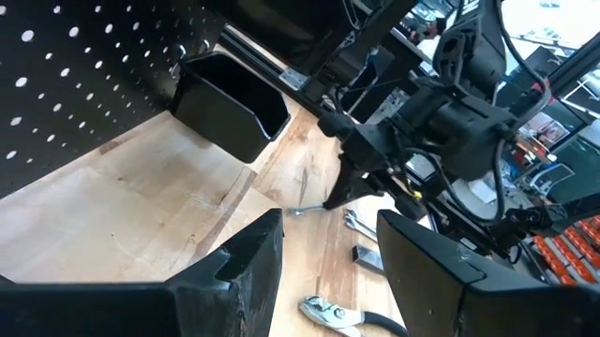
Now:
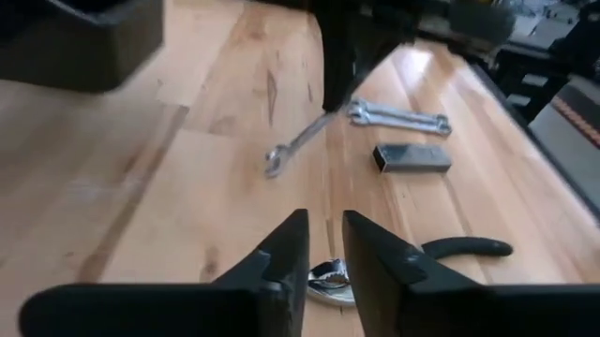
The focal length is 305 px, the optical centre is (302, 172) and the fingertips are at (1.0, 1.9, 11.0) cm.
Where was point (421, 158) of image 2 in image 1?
[378, 263]
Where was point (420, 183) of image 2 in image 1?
[372, 278]
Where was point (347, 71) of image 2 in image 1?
[344, 195]
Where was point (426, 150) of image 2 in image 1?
[380, 258]
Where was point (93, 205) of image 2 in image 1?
[204, 212]
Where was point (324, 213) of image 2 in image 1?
[317, 271]
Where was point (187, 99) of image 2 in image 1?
[256, 168]
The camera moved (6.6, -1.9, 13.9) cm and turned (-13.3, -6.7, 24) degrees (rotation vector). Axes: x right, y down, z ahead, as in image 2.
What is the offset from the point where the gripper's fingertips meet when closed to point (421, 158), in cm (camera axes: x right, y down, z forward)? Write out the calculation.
In image 1: (378, 263)
Lens distortion: small
Corrected for the turn = (378, 263) rotated by (13.3, 6.7, -24) degrees = (430, 148)
Shift in y = 148 - 158 = -10 px
Pixels from centre = 148 - 172 = -24 px
Depth = (focal length · move down - pixels from centre · move ahead) / shift = (305 · (-1.9) - (-24) · 13.9) / (-10) = (-579.5 - (-333.6)) / (-10) = -245.9 / (-10) = 24.6 cm
Right of the camera = (x - centre x) · depth / focal length = (421 - 302) · 24.6 / 305 = 9.6 cm
Down from the camera = (y - centre y) · depth / focal length = (158 - 172) · 24.6 / 305 = -1.1 cm
From the fingertips = (right, down, depth) - fingertips = (9.6, -1.1, 24.6) - (1.0, 1.9, 11.0) = (8.6, -3.0, 13.6) cm
If I closed now, would that point be between the fingertips? no
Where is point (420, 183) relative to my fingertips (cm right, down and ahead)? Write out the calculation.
In image 1: (372, 278)
Lens distortion: small
Corrected for the turn = (372, 278) rotated by (13.3, 6.7, -24) degrees = (429, 164)
Shift in y = 164 - 183 = -19 px
Pixels from centre = 164 - 172 = -8 px
Depth = (focal length · move down - pixels from centre · move ahead) / shift = (305 · (-1.9) - (-8) · 13.9) / (-19) = (-579.5 - (-111.2)) / (-19) = -468.3 / (-19) = 24.6 cm
Right of the camera = (x - centre x) · depth / focal length = (420 - 302) · 24.6 / 305 = 9.5 cm
Down from the camera = (y - centre y) · depth / focal length = (183 - 172) · 24.6 / 305 = 0.9 cm
From the fingertips = (right, down, depth) - fingertips = (9.5, 0.9, 24.6) - (1.0, 1.9, 11.0) = (8.5, -1.0, 13.6) cm
If I closed now, would that point be between the fingertips? no
